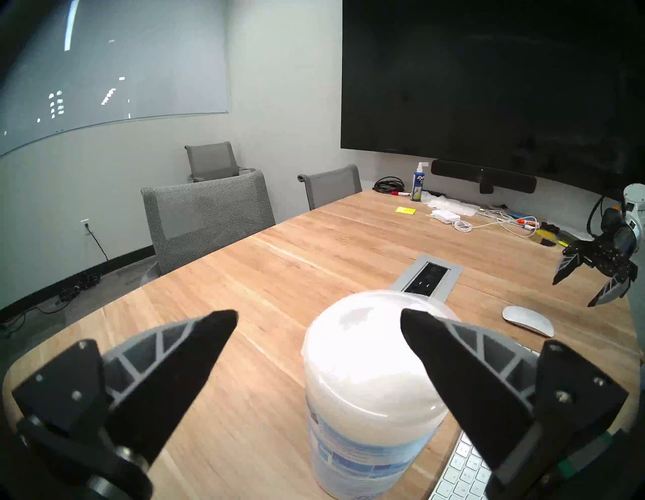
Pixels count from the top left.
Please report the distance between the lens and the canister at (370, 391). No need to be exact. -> 0.13 metres
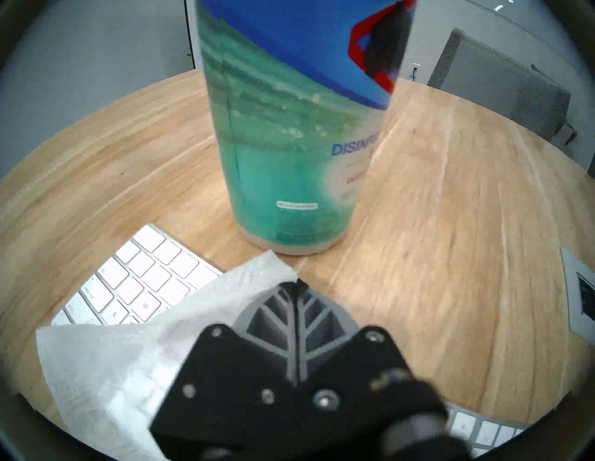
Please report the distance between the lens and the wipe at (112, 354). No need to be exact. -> 0.12 metres
